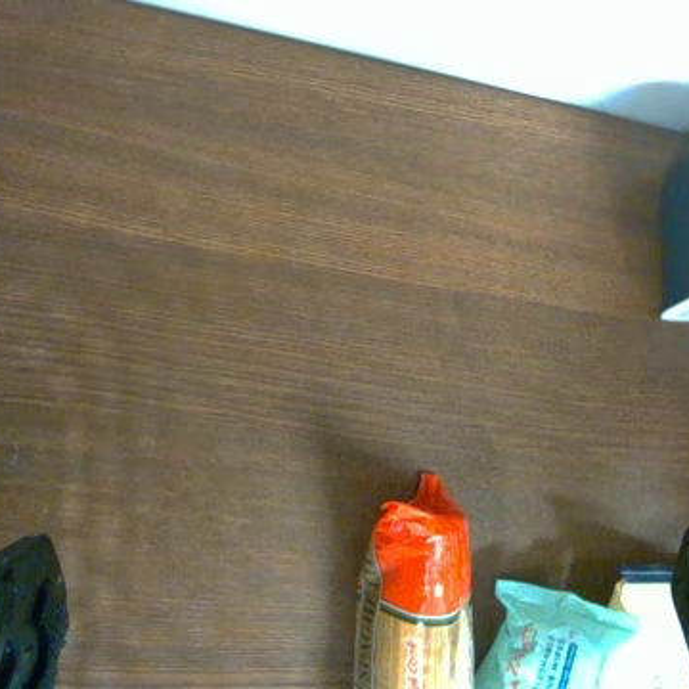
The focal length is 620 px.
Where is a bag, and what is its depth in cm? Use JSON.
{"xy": [416, 582], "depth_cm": 33.2}
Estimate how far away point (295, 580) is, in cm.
37.5
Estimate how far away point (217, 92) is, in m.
0.399
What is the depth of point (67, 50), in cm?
38.1
